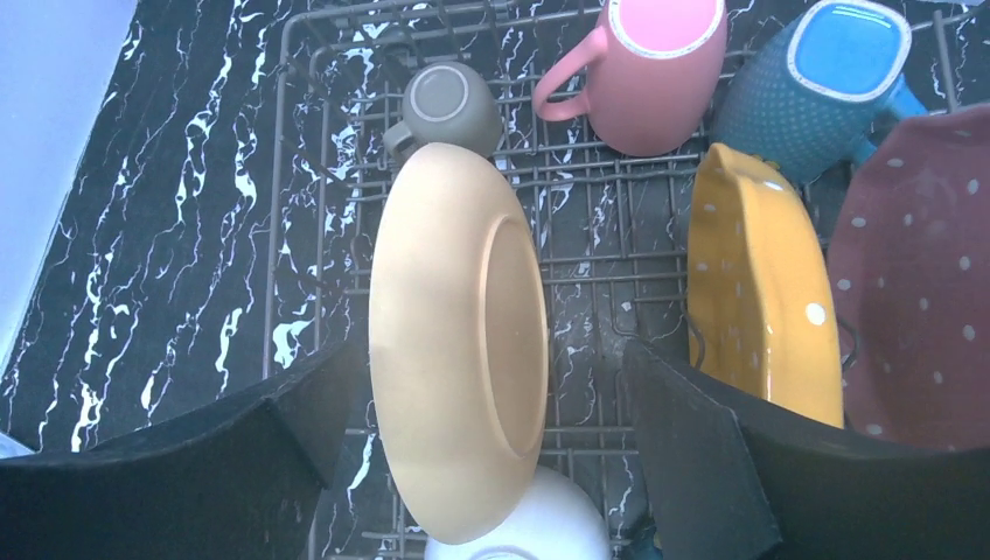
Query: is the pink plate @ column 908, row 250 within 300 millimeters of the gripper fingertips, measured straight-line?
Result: yes
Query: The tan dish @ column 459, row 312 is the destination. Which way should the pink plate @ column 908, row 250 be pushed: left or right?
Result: left
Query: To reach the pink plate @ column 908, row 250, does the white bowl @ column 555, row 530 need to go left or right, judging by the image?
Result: right
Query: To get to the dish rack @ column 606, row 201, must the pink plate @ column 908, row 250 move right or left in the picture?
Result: left
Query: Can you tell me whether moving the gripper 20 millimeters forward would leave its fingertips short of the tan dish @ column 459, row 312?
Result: yes
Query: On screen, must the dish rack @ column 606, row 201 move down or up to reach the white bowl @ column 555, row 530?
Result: down
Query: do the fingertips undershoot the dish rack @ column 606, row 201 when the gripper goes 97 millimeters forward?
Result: yes
